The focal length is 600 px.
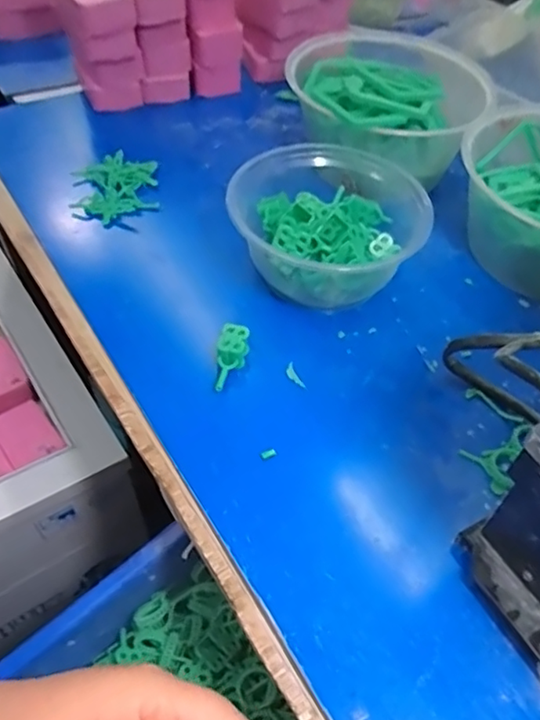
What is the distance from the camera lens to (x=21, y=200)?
51.4cm

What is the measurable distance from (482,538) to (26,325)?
0.497 meters

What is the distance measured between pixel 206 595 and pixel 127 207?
0.298 meters

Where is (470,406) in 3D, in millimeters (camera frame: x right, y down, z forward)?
(129, 30, 374)

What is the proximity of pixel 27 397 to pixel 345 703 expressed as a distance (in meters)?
0.431

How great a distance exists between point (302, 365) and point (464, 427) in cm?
11.0

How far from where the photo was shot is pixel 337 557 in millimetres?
308

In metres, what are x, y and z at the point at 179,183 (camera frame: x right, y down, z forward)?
(-0.072, -0.142, 0.510)

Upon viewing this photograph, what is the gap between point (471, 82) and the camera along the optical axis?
506 mm

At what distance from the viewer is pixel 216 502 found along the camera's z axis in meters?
0.327

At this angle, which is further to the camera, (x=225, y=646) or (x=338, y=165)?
(x=338, y=165)

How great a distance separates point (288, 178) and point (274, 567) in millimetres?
279

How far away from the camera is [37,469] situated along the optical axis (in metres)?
0.509

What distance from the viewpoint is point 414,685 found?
266 mm

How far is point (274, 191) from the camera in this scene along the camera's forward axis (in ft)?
1.456

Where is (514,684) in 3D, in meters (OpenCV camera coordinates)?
(0.116, 0.154, 0.266)

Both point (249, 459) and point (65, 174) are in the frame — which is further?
point (65, 174)

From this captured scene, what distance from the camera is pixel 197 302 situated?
429mm

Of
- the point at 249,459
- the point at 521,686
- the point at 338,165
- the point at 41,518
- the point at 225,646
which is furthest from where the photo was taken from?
the point at 41,518

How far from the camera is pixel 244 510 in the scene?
325 millimetres

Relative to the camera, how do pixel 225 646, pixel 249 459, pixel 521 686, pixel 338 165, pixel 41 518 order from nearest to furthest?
pixel 521 686, pixel 249 459, pixel 225 646, pixel 338 165, pixel 41 518

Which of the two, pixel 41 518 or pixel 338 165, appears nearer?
pixel 338 165

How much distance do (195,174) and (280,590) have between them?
35.8 centimetres
